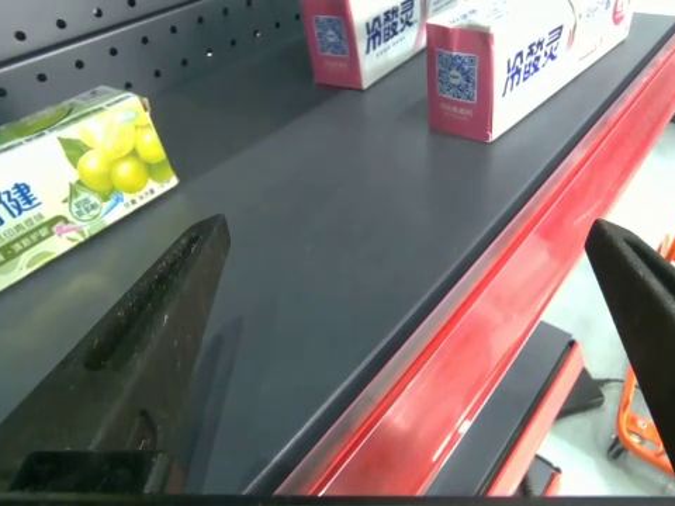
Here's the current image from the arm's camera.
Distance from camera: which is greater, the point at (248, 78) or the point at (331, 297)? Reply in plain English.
The point at (248, 78), I'd say.
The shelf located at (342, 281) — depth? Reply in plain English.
7.2 inches from the camera.
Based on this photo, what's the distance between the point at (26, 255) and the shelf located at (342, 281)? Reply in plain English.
~5.3 inches
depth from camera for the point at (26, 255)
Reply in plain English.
Its depth is about 8.0 inches.
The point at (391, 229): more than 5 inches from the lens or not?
Yes.
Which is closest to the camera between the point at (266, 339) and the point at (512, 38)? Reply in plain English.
That's the point at (266, 339).
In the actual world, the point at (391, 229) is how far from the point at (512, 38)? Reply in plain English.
About 4.3 inches, straight-line.
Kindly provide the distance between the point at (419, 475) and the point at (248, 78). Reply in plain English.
I'd say 12.0 inches.
